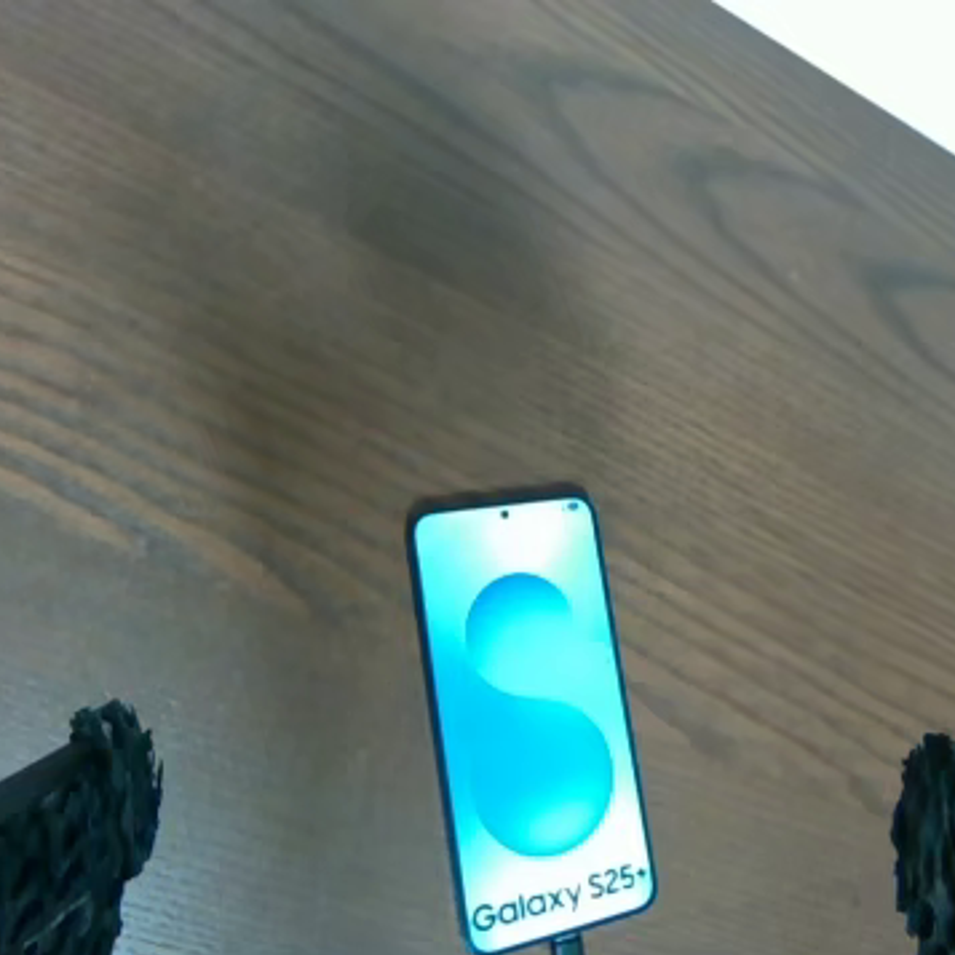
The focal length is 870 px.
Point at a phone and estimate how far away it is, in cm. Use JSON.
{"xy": [552, 857], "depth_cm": 31.0}
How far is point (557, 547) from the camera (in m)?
0.335
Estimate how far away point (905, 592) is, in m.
0.404
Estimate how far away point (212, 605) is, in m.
0.296
